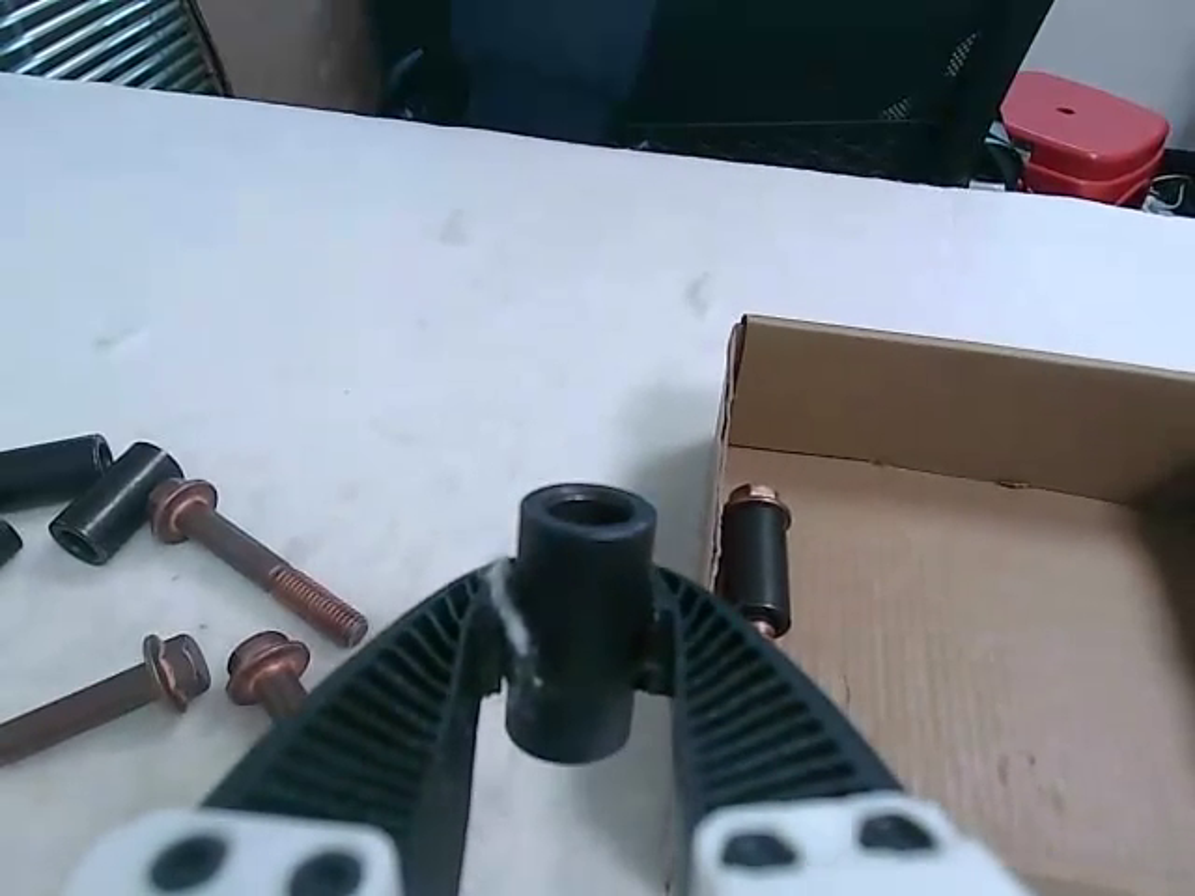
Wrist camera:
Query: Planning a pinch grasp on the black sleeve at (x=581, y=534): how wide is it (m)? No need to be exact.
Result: 0.02 metres
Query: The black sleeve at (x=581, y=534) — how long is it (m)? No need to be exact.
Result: 0.04 metres
